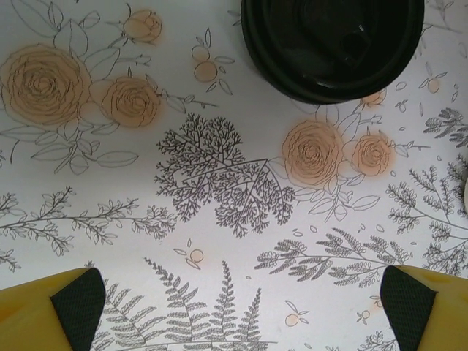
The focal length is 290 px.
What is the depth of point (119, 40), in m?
0.15
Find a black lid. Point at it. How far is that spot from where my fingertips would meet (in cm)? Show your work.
Where the fingertips would meet: pixel (241, 280), depth ≈ 9.4 cm
Black lid: pixel (333, 44), depth ≈ 15.0 cm
Ahead = object depth − fingertip depth = 15.0 − 9.4 = 5.6 cm
Right of the fingertips ≈ 4.9 cm
Down from the fingertips ≈ -10.4 cm
Distance = √(ahead² + right² + down²) = √(5.6² + 4.9² + (-10.4)²) = 12.8 cm
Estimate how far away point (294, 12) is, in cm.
14.8
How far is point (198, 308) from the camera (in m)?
0.16
